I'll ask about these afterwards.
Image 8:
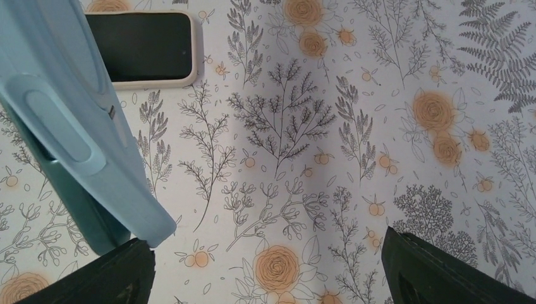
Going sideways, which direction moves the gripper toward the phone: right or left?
left
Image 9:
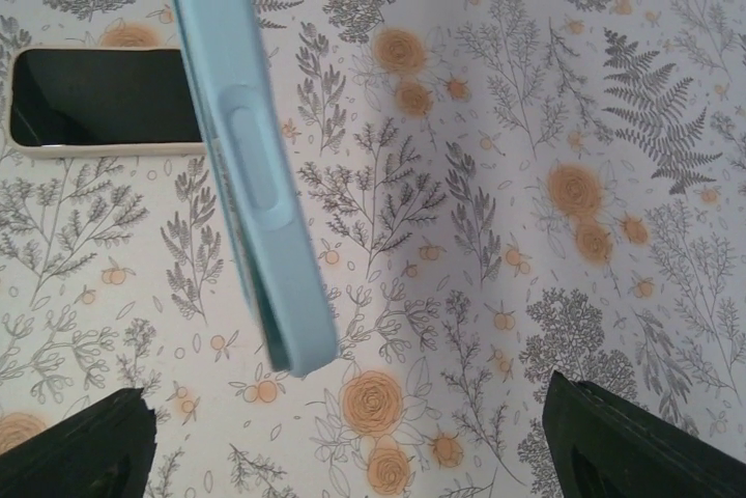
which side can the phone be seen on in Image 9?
left
